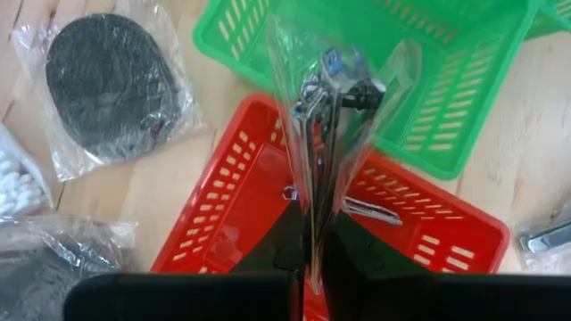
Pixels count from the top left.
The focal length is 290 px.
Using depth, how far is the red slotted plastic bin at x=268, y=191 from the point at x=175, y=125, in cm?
I get 7.5 centimetres.
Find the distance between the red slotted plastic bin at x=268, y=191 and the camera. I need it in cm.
The depth is 19.4 centimetres.
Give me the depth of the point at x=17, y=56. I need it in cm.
It's about 18.6 centimetres away.
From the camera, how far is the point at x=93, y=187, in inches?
That's 7.3 inches.
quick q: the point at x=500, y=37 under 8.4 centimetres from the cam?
No.
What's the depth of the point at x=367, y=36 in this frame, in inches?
Looks like 8.1 inches.
